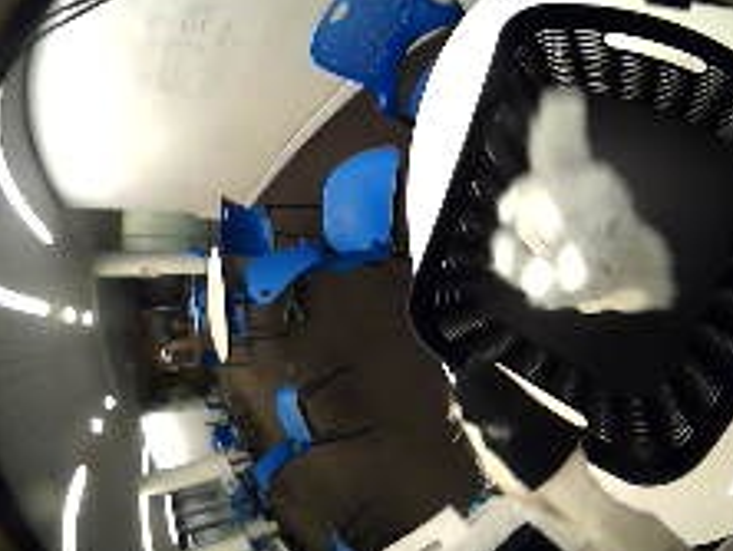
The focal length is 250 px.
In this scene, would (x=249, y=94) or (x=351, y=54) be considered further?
(x=249, y=94)

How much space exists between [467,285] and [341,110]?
91.87 inches

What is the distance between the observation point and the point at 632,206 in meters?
0.144

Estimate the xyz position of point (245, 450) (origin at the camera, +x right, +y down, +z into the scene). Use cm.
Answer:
(-261.1, 350.5, 421.8)

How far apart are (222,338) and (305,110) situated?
203.0 cm

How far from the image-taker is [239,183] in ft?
9.998

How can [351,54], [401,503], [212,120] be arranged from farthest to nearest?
[212,120] → [401,503] → [351,54]

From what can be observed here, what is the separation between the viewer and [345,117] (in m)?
1.969

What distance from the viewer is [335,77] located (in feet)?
5.475

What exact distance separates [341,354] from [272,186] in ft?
7.917

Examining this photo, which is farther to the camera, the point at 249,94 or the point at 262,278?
the point at 249,94

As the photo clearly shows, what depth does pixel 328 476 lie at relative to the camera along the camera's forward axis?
2309 mm

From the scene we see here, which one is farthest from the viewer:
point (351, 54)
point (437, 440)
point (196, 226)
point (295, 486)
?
point (196, 226)

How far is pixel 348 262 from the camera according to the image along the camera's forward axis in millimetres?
779

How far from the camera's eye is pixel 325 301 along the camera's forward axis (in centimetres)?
216.1

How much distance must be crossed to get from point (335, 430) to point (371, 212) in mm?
2076

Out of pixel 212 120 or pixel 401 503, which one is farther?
pixel 212 120

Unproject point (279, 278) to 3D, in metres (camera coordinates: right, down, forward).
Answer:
(-0.253, 0.009, 0.711)

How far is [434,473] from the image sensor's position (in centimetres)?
133.6

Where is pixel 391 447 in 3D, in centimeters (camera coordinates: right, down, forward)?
(13.8, 127.3, 160.5)

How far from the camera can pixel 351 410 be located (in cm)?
191.6

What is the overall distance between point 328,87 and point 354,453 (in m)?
3.141

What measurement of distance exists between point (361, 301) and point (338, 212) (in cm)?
84.8
